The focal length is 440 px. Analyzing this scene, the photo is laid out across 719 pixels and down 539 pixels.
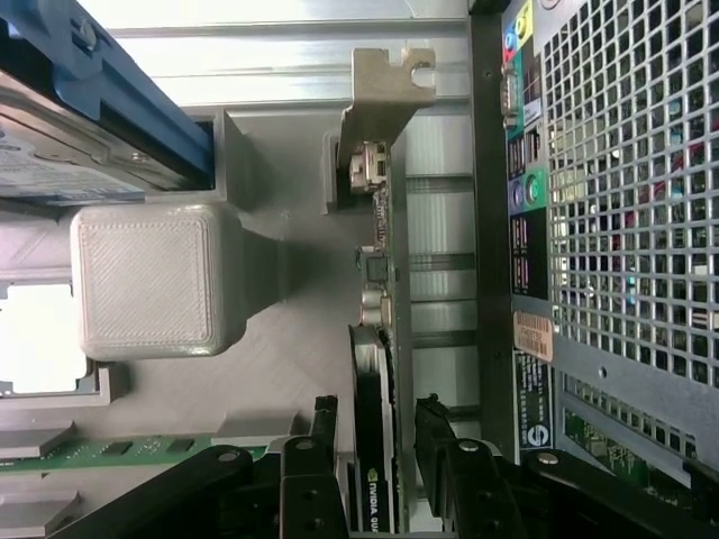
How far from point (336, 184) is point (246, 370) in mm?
103

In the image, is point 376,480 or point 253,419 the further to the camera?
point 253,419

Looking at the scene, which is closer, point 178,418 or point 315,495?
point 315,495

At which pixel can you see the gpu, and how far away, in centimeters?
(376, 326), 15.2 centimeters

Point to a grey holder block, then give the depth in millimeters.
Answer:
[158, 281], 78 millimeters

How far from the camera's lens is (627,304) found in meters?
0.127

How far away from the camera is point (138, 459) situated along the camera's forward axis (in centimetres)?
19.5

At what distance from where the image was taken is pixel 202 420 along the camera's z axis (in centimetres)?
21.9

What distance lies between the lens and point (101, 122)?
103mm

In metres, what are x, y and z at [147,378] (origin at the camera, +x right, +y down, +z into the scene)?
(-0.104, 0.052, 0.217)

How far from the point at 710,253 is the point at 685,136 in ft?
0.092

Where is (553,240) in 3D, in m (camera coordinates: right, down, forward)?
(0.075, -0.013, 0.169)

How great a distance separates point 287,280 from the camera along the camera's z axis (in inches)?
8.67

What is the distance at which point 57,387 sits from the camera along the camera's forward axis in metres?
0.201

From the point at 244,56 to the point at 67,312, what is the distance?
0.491ft

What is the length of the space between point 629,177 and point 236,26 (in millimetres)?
196

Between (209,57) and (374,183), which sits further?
(209,57)

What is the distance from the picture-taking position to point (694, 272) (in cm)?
10.1

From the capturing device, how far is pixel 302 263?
221mm
